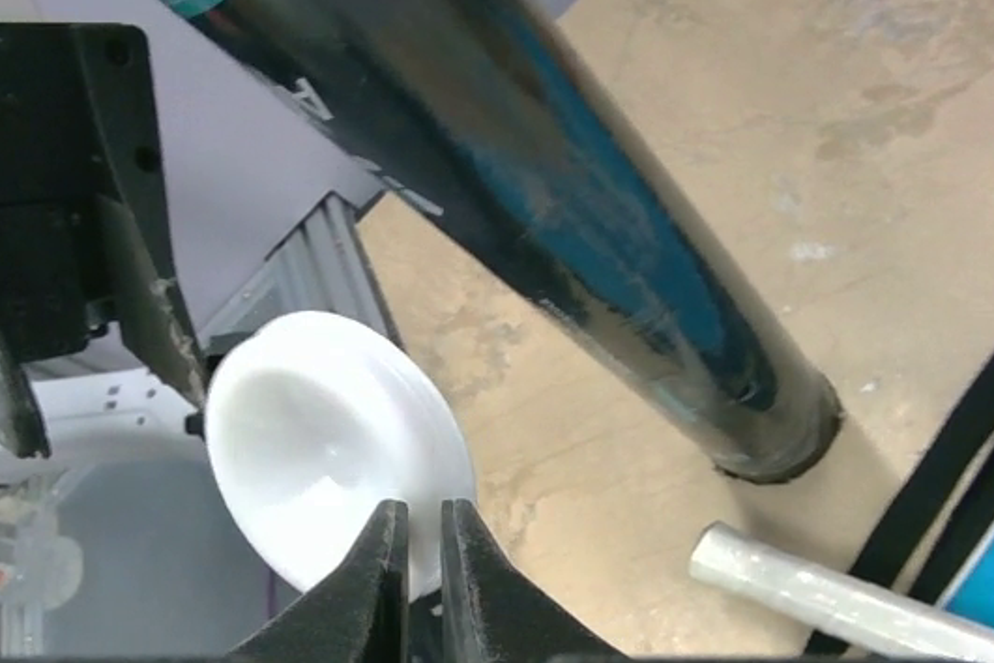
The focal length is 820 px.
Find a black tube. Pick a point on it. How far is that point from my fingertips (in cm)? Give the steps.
Where the fingertips would meet: pixel (425, 512), depth ≈ 15.0 cm
Black tube: pixel (416, 55), depth ≈ 18.6 cm
Forward = object depth - fingertip depth = 18.6 - 15.0 = 3.6 cm
Right of the fingertips ≈ -0.3 cm
Down from the fingertips ≈ -10.1 cm
Total distance = √(forward² + right² + down²) = √(3.6² + (-0.3)² + (-10.1)²) = 10.7 cm
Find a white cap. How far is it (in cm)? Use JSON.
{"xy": [334, 435], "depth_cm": 15.9}
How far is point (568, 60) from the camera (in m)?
0.215
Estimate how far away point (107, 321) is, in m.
0.273
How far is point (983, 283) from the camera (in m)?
0.371
